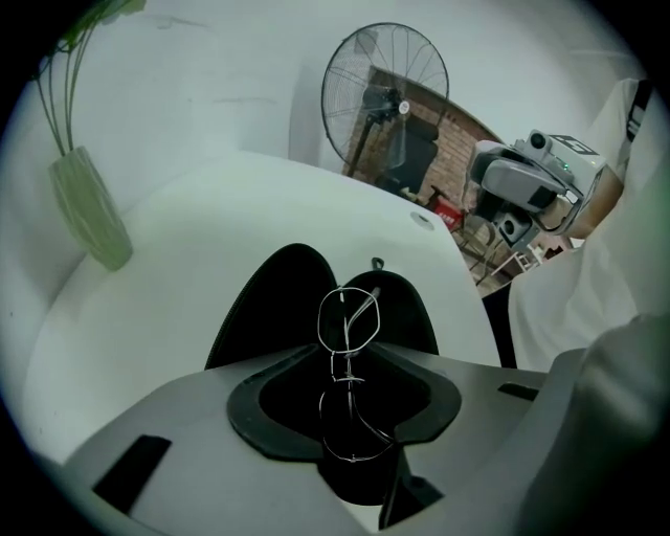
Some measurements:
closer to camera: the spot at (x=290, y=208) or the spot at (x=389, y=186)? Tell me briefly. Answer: Should be the spot at (x=290, y=208).
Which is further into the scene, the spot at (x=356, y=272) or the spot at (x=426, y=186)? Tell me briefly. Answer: The spot at (x=426, y=186) is the more distant one.
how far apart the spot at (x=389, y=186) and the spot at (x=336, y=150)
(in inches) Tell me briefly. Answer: Looks like 25.3 in.
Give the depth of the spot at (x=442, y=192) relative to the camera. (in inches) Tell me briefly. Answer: Close to 46.7 in.
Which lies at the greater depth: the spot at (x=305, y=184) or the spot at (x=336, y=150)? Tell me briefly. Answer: I think the spot at (x=336, y=150).
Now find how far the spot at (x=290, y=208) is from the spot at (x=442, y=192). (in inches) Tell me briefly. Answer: It's about 59.3 in.
